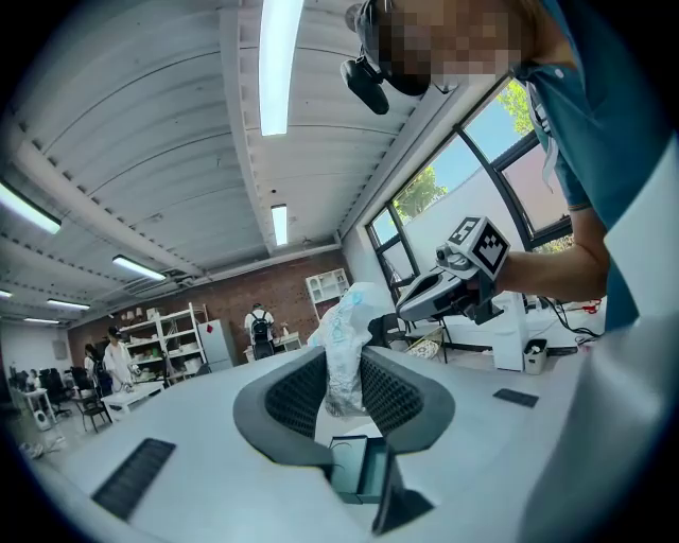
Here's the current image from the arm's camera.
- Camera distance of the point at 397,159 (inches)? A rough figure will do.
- 77 inches
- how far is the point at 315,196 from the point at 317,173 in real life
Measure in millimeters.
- 545 millimeters
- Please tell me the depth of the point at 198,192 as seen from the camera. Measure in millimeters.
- 1463 millimeters
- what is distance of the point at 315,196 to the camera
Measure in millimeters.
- 2558 millimeters
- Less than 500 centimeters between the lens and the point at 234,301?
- Yes
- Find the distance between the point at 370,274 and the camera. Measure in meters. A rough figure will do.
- 3.72 meters
